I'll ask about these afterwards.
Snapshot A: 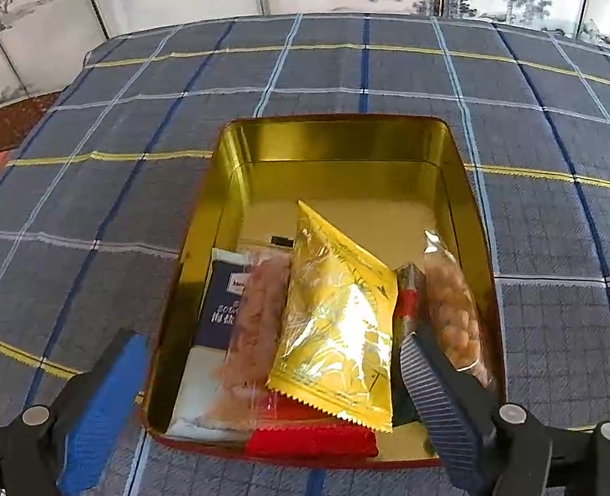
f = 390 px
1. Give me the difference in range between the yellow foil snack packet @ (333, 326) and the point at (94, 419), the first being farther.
The yellow foil snack packet @ (333, 326) is 3.2 inches farther back.
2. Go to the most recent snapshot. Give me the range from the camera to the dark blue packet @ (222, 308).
Maybe 8.4 inches.
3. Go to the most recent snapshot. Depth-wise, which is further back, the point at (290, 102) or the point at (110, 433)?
The point at (290, 102) lies farther out.
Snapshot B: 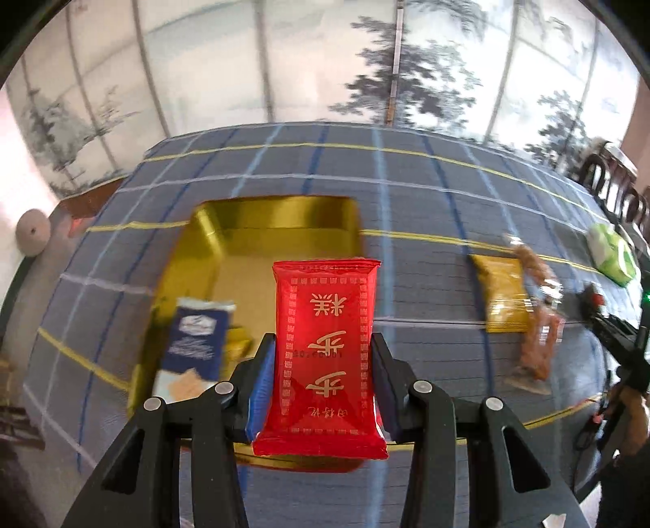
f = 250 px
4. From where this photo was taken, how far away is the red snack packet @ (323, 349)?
4.3 inches or so.
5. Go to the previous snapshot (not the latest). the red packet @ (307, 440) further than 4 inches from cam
yes
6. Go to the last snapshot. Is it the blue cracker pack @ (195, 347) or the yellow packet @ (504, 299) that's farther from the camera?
The yellow packet lies farther out.
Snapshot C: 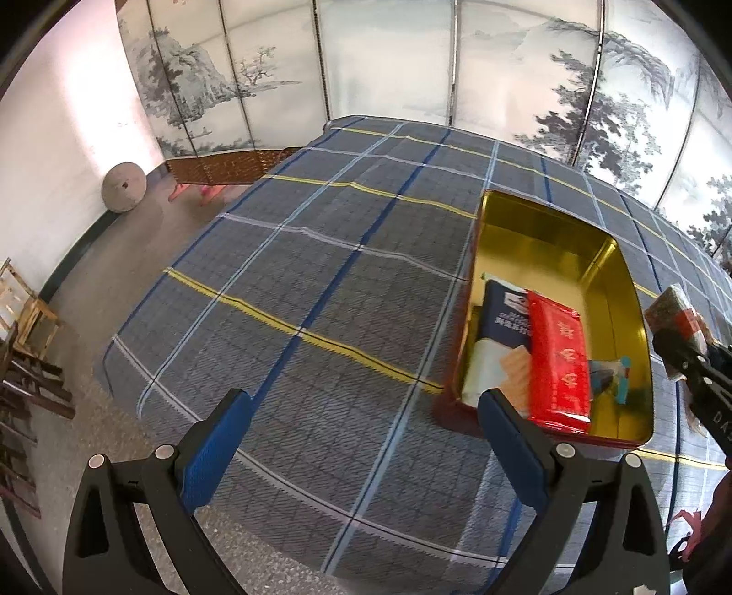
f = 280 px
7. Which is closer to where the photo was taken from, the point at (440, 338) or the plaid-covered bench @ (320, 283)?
I'd say the point at (440, 338).
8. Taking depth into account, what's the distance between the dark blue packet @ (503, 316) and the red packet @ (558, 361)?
About 2.1 inches, straight-line.
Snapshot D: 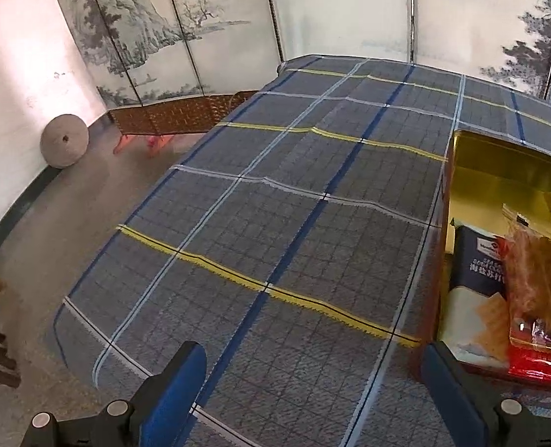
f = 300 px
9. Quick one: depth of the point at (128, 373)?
It's about 8.1 inches away.
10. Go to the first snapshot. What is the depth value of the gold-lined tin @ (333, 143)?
About 12.0 inches.
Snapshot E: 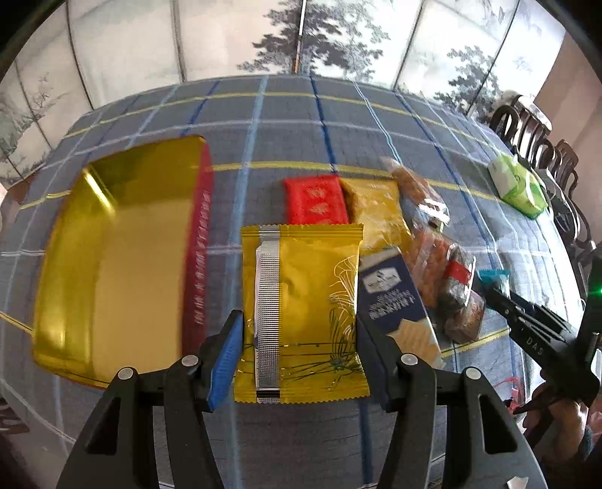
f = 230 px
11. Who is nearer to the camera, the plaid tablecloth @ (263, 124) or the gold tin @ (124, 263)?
That's the gold tin.
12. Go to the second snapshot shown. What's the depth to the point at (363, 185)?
Roughly 13.3 inches.
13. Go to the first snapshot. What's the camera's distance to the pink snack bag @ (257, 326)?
The camera is 6.8 inches from the pink snack bag @ (257, 326).
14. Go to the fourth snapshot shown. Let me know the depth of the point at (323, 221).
Approximately 10.7 inches.
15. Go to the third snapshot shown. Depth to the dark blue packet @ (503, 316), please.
Roughly 7.4 inches from the viewpoint.
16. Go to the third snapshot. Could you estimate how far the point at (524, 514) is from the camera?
5.3 inches, roughly.
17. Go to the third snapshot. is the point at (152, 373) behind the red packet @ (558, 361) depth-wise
yes
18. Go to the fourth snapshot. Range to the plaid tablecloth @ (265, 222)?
Approximately 11.3 inches.
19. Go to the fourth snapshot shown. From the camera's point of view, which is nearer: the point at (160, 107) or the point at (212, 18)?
The point at (212, 18), by the look of it.
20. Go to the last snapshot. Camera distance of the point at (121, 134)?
Approximately 11.1 inches.
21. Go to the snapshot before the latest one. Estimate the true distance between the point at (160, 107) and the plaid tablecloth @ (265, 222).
Close to 65.3 inches.
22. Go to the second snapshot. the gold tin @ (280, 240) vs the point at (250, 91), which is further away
The point at (250, 91) lies farther out.
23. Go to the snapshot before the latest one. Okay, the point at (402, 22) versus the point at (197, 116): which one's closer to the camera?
The point at (402, 22), it seems.
